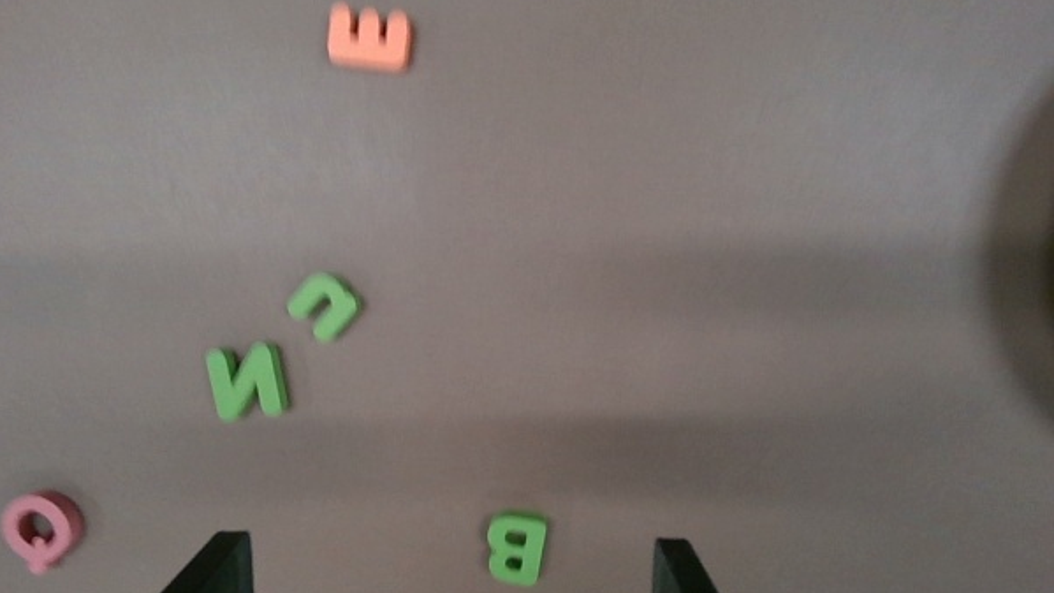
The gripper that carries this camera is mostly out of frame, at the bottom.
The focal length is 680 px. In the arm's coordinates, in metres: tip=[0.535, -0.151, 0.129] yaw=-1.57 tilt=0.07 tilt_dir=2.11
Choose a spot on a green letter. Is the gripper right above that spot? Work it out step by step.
Green letter: at (257, 379)
Going straight down, the gripper lands at: (491, 416)
Gap right in the image ≈ -0.101 m
Gap up in the image ≈ 0.019 m
Image right, in the arm's axes = (cos(yaw), sin(yaw)) = (cos(-1.57), sin(-1.57)) = (0.001, -1.000)
Image up, in the arm's axes = (-sin(yaw), cos(yaw)) = (1.000, 0.001)
Move = gap right * image right + gap up * image up = -0.101 * (0.001, -1.000) + 0.019 * (1.000, 0.001) = (0.019, 0.101) m
New position = tip + move = (0.535, -0.151) + (0.019, 0.101) = (0.554, -0.050) m
Distance to move = sqrt(0.019^2 + 0.101^2) = 0.103 m
Lined up (within 0.02 m)? 0.103 >= 0.02, so no
